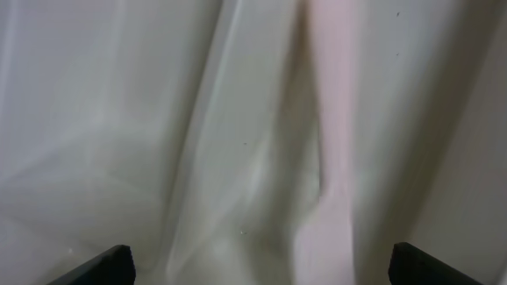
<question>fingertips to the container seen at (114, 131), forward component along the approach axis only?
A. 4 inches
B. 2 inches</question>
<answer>A. 4 inches</answer>
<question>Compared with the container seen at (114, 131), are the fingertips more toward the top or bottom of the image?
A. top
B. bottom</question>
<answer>B. bottom</answer>
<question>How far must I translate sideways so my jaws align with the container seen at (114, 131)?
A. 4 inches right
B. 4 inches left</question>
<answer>B. 4 inches left</answer>
